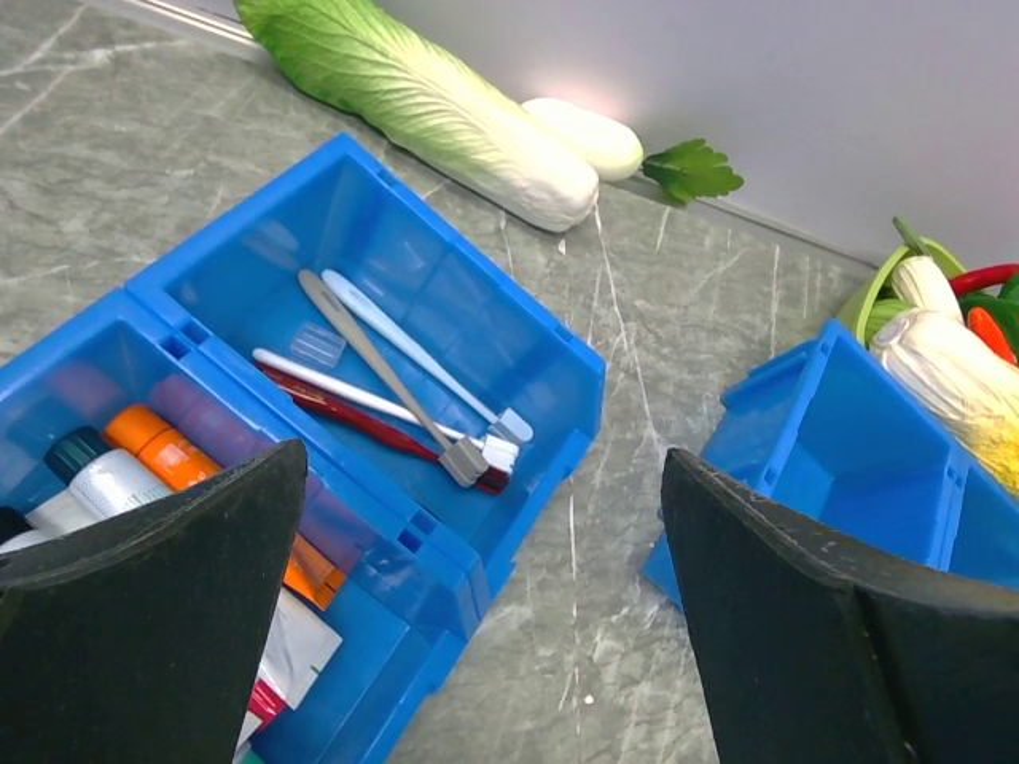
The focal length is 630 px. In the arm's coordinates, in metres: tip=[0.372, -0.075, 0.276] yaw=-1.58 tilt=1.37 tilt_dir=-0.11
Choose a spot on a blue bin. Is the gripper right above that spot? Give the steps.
Blue bin: at (422, 548)
Going straight down, the gripper lands at: (316, 588)
Gap right in the image ≈ 0.033 m
Gap up in the image ≈ 0.011 m
Image right, in the arm's axes = (cos(yaw), sin(yaw)) = (cos(-1.58), sin(-1.58)) = (-0.009, -1.000)
Image up, in the arm's axes = (-sin(yaw), cos(yaw)) = (1.000, -0.009)
Move = gap right × image right + gap up × image up = 0.033 × (-0.009, -1.000) + 0.011 × (1.000, -0.009) = (0.011, -0.033) m
Goal = tip + move = (0.372, -0.075) + (0.011, -0.033) = (0.383, -0.108) m
Distance to move = √(0.011² + (-0.033)²) = 0.035 m
Lined up (within 0.02 m)? 0.035 ≥ 0.02, so no
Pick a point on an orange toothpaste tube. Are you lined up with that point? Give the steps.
Orange toothpaste tube: at (136, 430)
Going straight down, the gripper lands at: (316, 588)
Gap right in the image ≈ -0.105 m
Gap up in the image ≈ 0.073 m
Image right, in the arm's axes = (cos(yaw), sin(yaw)) = (cos(-1.58), sin(-1.58)) = (-0.009, -1.000)
Image up, in the arm's axes = (-sin(yaw), cos(yaw)) = (1.000, -0.009)
Move = gap right × image right + gap up × image up = -0.105 × (-0.009, -1.000) + 0.073 × (1.000, -0.009) = (0.074, 0.104) m
Goal = tip + move = (0.372, -0.075) + (0.074, 0.104) = (0.446, 0.029) m
Distance to move = √(0.074² + 0.104²) = 0.128 m
Lined up (within 0.02 m)? 0.128 ≥ 0.02, so no
